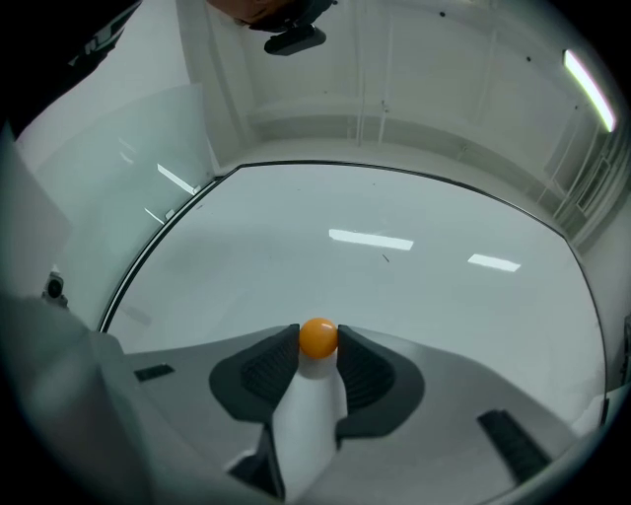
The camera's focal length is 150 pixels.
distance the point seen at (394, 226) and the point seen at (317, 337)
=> My estimate is 17.1 cm.
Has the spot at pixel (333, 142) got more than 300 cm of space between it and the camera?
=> No.
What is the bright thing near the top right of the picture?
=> A long ceiling light
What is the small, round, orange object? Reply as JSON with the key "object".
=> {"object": "orange ball"}
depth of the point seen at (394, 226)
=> Roughly 19.0 cm.
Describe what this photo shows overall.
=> A wide, round-edged camera view looks past a gripper with two dark jaws toward a large, glossy white surface with a dark border. A small round object sits between the jaws. Pale walls and a ceiling with a bright light are visible in the background.
